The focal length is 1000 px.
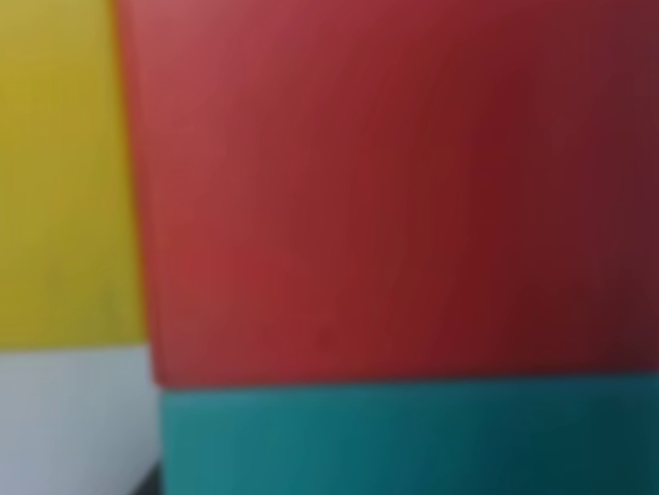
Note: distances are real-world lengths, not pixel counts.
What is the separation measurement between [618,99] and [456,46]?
0.043 ft

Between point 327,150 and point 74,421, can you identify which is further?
point 74,421

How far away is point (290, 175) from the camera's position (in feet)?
0.250

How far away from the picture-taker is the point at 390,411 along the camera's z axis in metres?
0.082

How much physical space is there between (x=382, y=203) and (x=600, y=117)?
0.018 meters

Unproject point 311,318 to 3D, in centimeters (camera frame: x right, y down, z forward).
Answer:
(-0.1, 0.6, 8.0)

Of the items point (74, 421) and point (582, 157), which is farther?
point (74, 421)

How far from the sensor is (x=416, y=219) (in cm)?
7.7

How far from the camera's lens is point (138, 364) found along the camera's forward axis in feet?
0.364

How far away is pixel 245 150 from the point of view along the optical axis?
0.076 metres

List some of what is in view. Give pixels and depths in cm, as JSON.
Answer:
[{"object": "teal cube", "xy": [418, 489], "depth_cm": 8.4}, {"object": "red cube", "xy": [405, 94], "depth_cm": 7.4}]

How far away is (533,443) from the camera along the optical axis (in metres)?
0.083

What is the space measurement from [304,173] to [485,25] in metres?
0.017

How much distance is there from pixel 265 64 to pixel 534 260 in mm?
26

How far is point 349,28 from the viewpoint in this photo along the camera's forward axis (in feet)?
0.240

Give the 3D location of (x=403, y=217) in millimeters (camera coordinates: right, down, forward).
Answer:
(6, -2, 77)

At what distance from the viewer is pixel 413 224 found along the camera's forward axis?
0.077 meters
